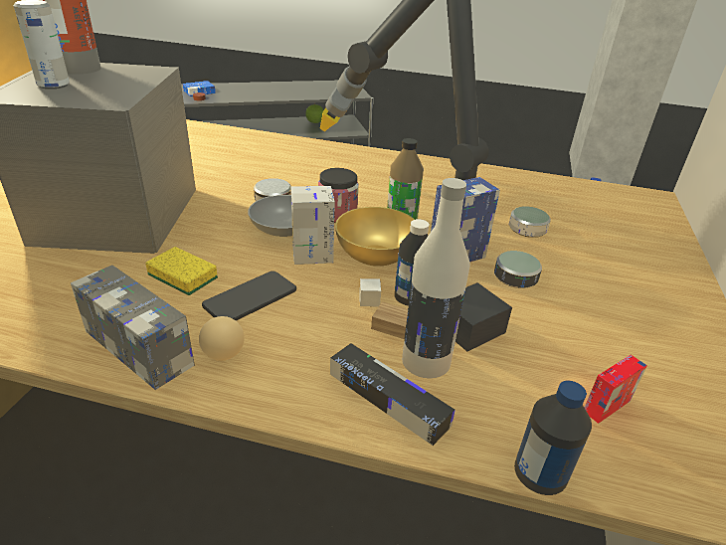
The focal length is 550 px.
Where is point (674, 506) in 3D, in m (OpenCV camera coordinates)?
(0.380, 0.285, 0.656)

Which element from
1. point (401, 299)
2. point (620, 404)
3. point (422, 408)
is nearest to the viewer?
point (422, 408)

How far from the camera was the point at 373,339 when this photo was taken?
88.2cm

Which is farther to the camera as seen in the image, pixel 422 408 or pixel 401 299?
pixel 401 299

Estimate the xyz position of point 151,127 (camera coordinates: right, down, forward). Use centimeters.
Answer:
(-38.4, -26.3, 100.3)

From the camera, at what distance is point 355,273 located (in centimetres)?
103.3

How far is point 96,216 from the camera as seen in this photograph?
1013 millimetres

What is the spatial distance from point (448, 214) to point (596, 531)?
1183 mm

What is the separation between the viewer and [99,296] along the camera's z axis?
785 millimetres

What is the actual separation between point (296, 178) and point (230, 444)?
812 mm

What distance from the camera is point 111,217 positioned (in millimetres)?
1013

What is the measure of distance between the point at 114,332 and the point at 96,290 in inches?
2.78

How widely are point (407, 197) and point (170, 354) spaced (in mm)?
582

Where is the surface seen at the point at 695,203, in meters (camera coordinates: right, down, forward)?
(0.771, -0.160, 1.259)

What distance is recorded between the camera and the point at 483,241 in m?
1.07

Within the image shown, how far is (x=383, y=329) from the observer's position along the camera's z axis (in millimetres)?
893

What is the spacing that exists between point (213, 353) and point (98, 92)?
0.53 meters

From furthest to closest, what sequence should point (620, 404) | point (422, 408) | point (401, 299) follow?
point (401, 299)
point (620, 404)
point (422, 408)

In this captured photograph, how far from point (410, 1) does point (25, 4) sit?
655 millimetres

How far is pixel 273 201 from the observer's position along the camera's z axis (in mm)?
1193

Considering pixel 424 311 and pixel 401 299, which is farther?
pixel 401 299

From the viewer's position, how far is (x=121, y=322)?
29.21 inches
